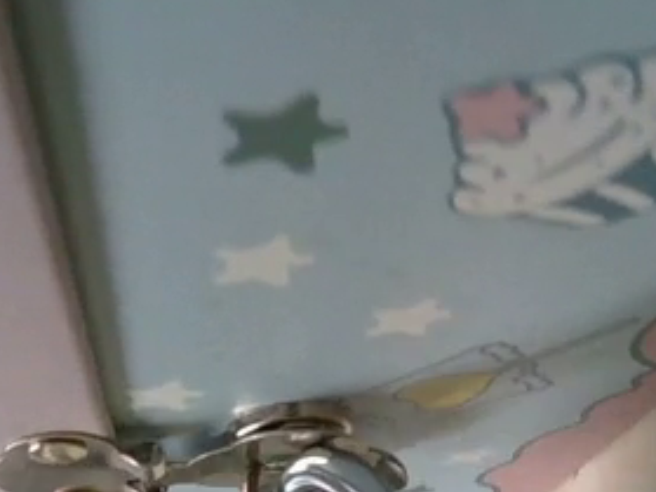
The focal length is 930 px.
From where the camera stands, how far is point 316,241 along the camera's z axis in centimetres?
6.7

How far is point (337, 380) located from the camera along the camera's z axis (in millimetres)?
87

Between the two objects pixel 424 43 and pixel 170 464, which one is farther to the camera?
pixel 170 464

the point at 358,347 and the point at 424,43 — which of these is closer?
the point at 424,43

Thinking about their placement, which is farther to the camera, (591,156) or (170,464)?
(170,464)

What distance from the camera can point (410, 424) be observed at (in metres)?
0.099

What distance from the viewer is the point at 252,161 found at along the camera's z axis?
5.9 centimetres

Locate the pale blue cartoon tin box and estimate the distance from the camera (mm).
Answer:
[614, 69], 53 mm

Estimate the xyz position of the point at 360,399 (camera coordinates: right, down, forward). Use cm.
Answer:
(0.3, 1.5, 9.2)

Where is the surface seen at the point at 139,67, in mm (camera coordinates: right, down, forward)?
(-10, -9, 52)

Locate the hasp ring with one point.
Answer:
(290, 476)

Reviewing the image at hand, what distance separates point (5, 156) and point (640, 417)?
7.9cm

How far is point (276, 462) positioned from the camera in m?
0.095

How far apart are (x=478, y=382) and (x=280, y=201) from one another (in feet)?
0.122

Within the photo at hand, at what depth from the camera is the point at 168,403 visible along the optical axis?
0.089 metres

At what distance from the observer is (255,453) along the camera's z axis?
0.093 meters

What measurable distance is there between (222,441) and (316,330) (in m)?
0.024

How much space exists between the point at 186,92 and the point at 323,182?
0.011 metres

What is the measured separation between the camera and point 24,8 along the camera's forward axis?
48mm
